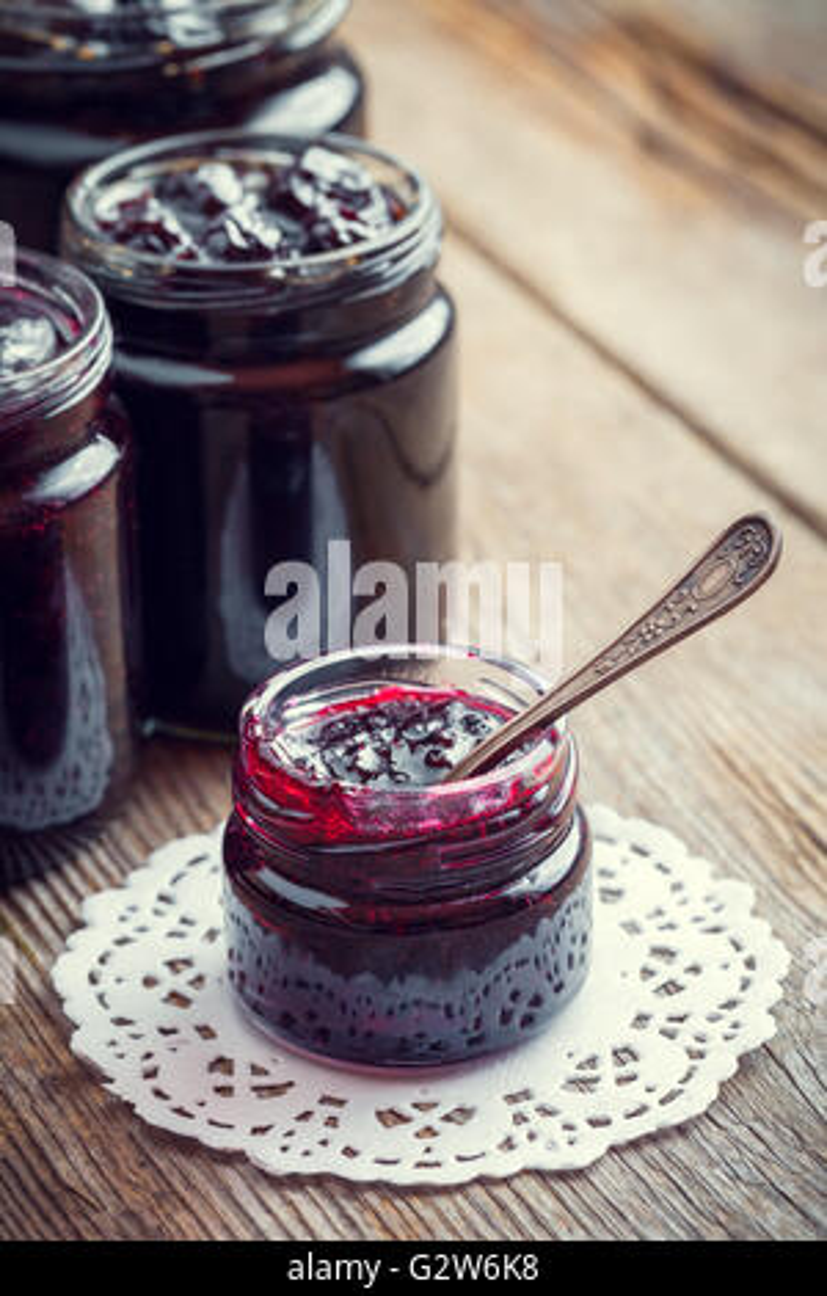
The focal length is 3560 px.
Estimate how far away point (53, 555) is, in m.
0.587
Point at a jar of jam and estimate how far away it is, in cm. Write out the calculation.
Location: (268, 387)
Edges: (230, 734), (274, 139)
Apparent size = √((274 - 230)² + (734 - 139)²) = 597 px
Actual size ≈ 10.6 cm
Depth = focal length · actual size / apparent size = 3560 · 10.6 / 597 = 63.2 cm
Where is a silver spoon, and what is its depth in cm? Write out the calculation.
Location: (649, 632)
Edges: (445, 781), (778, 530)
Apparent size = √((778 - 445)² + (781 - 530)²) = 417 px
Actual size ≈ 6.5 cm
Depth = focal length · actual size / apparent size = 3560 · 6.5 / 417 = 55.5 cm
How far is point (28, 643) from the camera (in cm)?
59.1
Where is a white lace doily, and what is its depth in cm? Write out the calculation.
Location: (464, 1112)
Edges: (73, 1040), (767, 1013)
Apparent size = √((767 - 73)² + (1040 - 1013)²) = 695 px
Actual size ≈ 11.1 cm
Depth = focal length · actual size / apparent size = 3560 · 11.1 / 695 = 56.9 cm
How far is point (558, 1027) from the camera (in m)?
0.571
